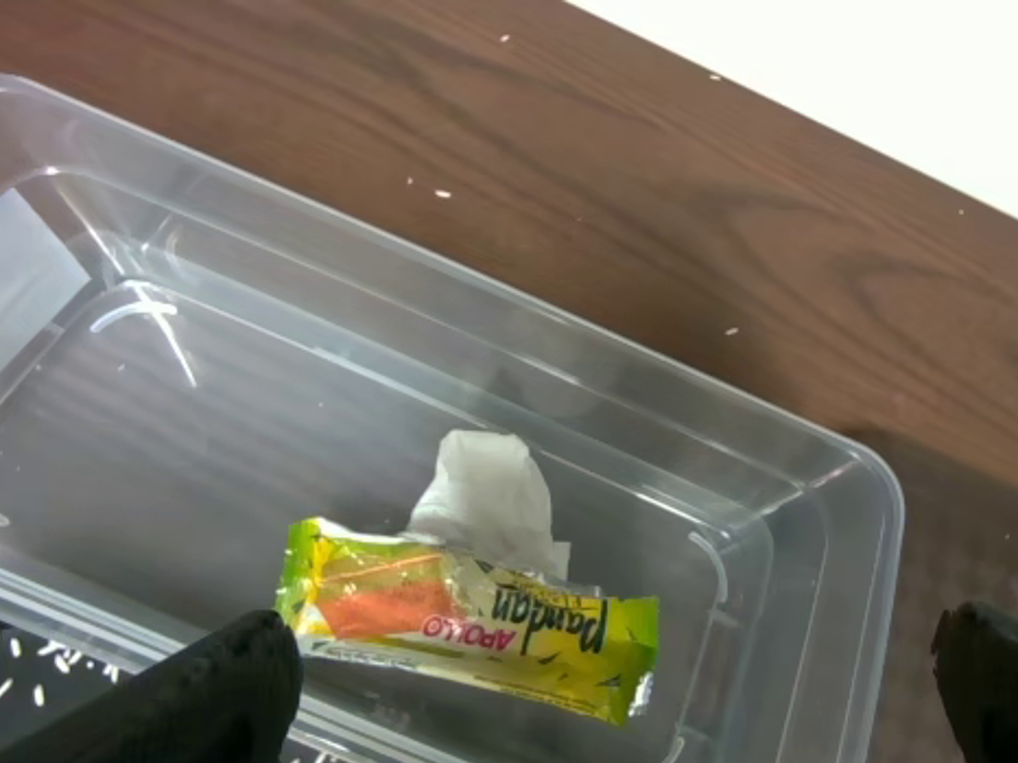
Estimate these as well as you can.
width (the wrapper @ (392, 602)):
41 millimeters.
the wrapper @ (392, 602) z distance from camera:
248 millimeters.
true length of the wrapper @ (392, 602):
137 millimeters.
